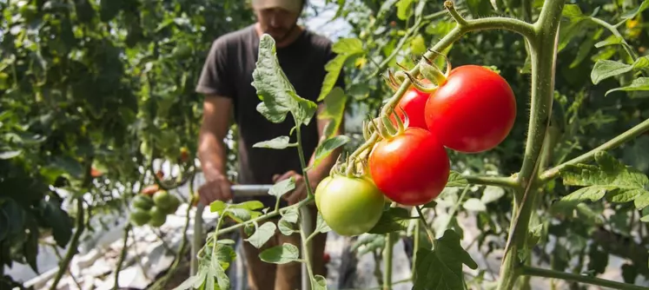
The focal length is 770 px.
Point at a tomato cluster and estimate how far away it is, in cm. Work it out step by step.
Pixel: (421, 147)
Endpoints: (327, 223), (503, 79)
Apparent span = sqrt((503 - 327)^2 + (223 - 79)^2) = 227 px
Actual span ≈ 17.6 cm
Depth = focal length * actual span / apparent span = 770 * 17.6 / 227 = 59.7 cm
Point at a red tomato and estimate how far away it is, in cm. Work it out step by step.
Pixel: (471, 109)
Endpoints: (431, 132), (511, 88)
Apparent span = sqrt((511 - 431)^2 + (132 - 88)^2) = 91 px
Actual span ≈ 7.0 cm
Depth = focal length * actual span / apparent span = 770 * 7.0 / 91 = 59.2 cm
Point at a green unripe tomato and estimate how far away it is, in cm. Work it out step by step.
Pixel: (349, 204)
Endpoints: (315, 192), (380, 214)
Apparent span = sqrt((380 - 315)^2 + (214 - 192)^2) = 69 px
Actual span ≈ 5.4 cm
Depth = focal length * actual span / apparent span = 770 * 5.4 / 69 = 60.3 cm
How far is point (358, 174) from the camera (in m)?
0.613
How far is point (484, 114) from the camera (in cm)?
59.2
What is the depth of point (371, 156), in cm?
60.7
